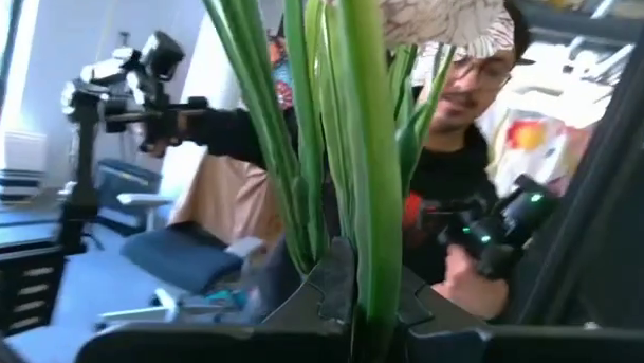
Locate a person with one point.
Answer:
(457, 152)

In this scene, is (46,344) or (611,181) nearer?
(611,181)

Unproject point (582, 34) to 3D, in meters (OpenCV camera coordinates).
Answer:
(1.674, -0.947, 2.206)

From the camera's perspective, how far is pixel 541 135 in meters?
1.71

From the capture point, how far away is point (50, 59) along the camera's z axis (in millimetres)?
2811

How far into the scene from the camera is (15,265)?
772mm

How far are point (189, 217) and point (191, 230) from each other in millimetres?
86

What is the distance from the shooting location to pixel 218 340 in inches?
1.36

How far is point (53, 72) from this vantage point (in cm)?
284.4

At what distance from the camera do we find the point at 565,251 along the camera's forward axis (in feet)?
0.88

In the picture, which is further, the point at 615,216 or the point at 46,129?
the point at 46,129

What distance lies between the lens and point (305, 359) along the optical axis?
35mm

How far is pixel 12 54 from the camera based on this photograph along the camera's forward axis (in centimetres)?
265.8

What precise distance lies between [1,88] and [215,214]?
2163 mm

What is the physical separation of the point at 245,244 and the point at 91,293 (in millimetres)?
1182

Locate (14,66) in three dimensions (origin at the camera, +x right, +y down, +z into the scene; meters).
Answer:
(-2.429, -0.910, 2.679)

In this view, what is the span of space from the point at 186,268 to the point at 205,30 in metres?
2.42

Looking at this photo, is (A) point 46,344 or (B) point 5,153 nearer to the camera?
(A) point 46,344
